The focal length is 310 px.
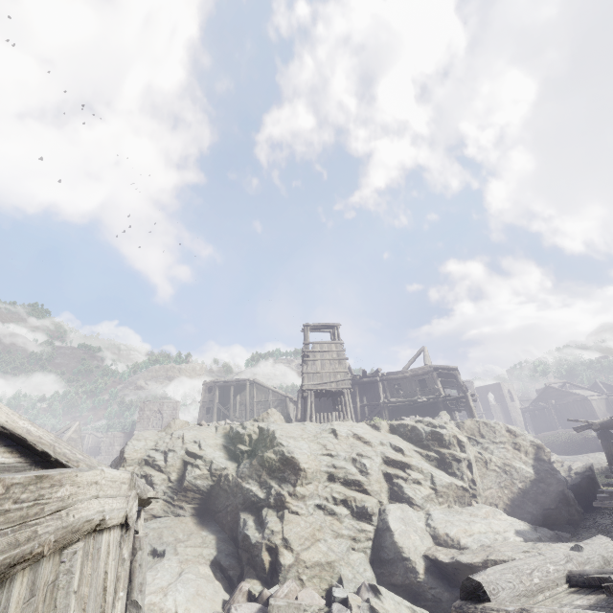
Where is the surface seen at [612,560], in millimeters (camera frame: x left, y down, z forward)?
(-6104, 5072, 6113)

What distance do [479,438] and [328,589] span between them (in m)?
12.6

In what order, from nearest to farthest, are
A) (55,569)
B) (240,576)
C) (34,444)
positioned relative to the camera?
(55,569) → (34,444) → (240,576)

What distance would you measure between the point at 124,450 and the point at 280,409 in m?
28.2

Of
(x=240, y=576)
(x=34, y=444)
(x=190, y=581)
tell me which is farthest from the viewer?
(x=240, y=576)

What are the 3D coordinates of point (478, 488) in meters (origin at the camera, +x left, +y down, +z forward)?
(-8.71, 9.19, 15.52)

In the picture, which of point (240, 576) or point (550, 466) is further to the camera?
point (550, 466)

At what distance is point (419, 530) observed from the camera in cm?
1154

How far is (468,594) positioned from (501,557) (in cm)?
565

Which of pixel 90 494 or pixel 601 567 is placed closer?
pixel 90 494

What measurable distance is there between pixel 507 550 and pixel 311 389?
15.2m

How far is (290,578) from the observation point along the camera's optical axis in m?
9.33

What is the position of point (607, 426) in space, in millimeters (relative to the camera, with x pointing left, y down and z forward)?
(-14942, 5962, 15203)

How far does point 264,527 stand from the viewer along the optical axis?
434 inches

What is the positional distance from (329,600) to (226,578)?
3.82 meters

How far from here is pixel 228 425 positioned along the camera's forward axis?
16.8 metres

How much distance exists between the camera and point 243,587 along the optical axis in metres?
9.77

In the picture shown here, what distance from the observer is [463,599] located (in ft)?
15.6

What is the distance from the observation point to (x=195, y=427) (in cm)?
1677

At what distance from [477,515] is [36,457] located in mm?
15816

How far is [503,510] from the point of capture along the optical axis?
1552 cm

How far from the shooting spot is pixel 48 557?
3.32 m

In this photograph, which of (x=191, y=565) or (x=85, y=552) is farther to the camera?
(x=191, y=565)
